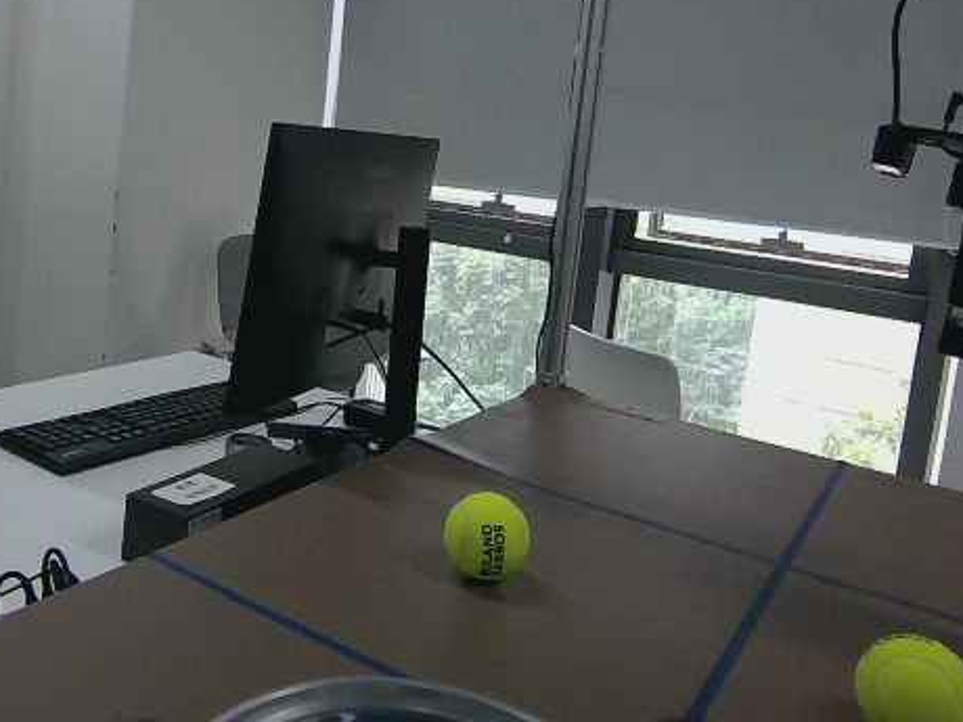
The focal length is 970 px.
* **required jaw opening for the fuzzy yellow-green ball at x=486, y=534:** 6.6 centimetres
